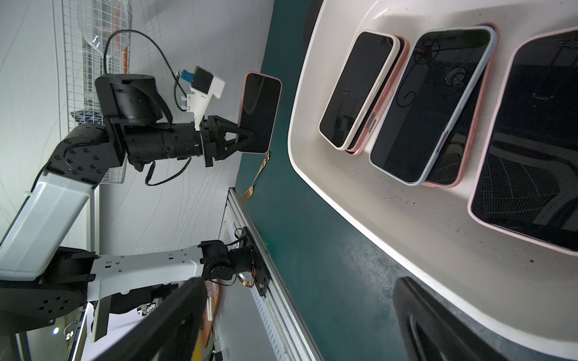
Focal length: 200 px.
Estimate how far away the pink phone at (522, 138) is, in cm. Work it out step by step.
True size ≈ 14.8 cm
Edge pixels: (522, 43), (522, 239)
Size in pixels = 239 - 43 = 196 px
Distance = focal length × true size / size in pixels = 200 × 14.8 / 196 = 15.1 cm
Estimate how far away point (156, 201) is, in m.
0.689
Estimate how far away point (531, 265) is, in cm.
17.1
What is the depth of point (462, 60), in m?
0.191
